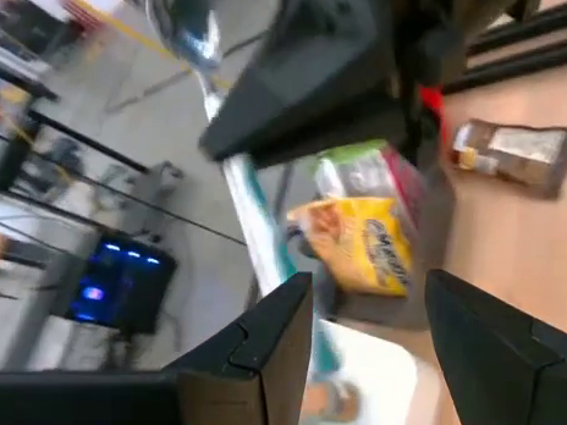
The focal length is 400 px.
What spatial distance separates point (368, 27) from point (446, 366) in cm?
10.0

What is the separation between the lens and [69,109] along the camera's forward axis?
525.5cm

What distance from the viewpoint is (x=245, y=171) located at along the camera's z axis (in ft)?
0.49

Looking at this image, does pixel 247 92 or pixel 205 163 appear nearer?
pixel 247 92

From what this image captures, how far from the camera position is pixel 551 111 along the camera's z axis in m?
0.39

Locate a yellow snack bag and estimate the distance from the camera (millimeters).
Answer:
[365,242], 387 millimeters

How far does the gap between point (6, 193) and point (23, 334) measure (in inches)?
31.27

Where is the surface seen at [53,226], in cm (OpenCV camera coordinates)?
(-149.1, 9.3, 275.9)

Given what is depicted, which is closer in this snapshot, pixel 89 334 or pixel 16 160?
pixel 16 160

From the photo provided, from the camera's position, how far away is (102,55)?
5.58m

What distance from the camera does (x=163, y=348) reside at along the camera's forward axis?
2.26m

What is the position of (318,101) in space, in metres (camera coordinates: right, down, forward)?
(0.012, -0.038, 0.137)

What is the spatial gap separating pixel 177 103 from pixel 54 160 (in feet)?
3.56

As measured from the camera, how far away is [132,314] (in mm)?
2360

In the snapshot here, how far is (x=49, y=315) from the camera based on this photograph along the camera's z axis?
2.25m

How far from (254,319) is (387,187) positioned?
0.33 metres

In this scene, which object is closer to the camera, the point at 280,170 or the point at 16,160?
the point at 280,170

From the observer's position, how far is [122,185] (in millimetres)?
3427
